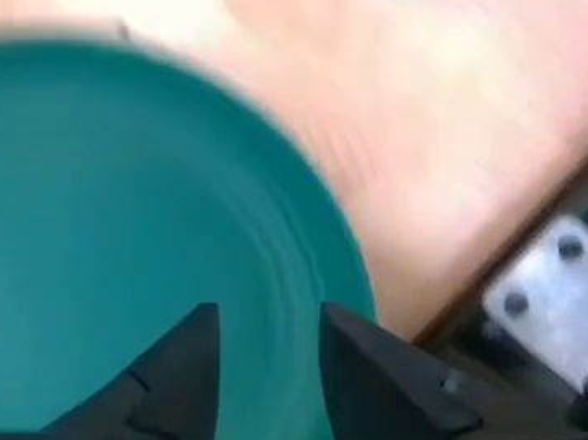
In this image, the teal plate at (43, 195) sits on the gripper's left.
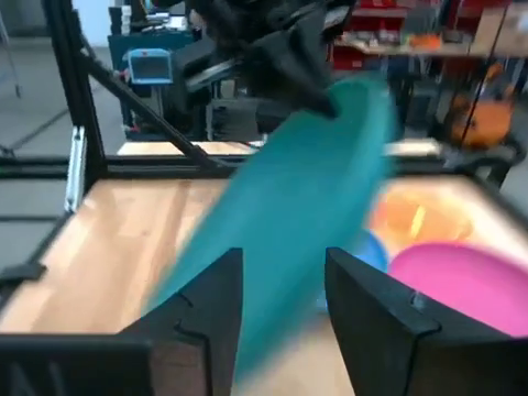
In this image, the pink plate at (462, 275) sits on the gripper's right.
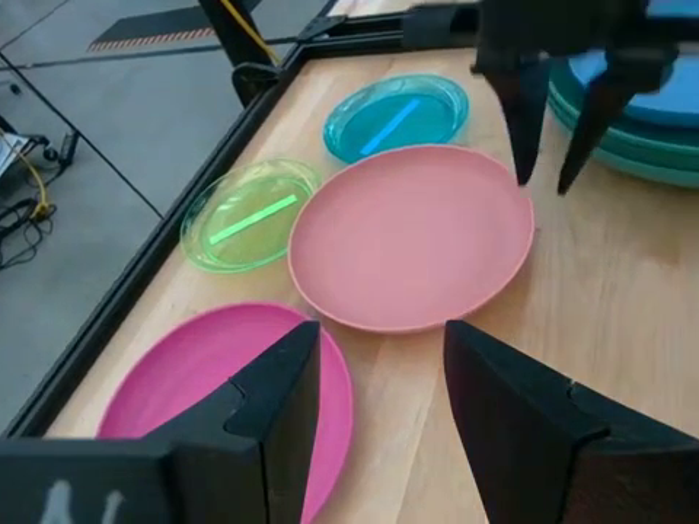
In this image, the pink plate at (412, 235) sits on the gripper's right.
